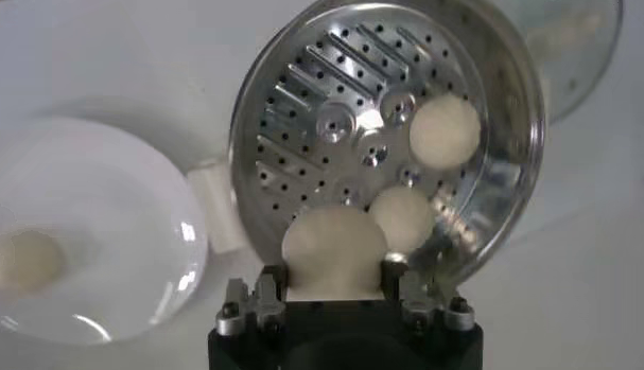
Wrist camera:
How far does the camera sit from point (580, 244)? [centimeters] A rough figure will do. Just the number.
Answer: 70
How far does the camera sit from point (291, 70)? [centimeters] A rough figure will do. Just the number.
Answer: 34
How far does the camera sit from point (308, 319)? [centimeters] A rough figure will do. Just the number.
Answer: 15
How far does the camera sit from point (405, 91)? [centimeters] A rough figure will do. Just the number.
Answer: 37
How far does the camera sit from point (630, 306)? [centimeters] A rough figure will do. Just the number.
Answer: 78
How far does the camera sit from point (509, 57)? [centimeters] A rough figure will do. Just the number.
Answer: 31
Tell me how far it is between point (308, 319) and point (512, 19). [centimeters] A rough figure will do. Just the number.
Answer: 57
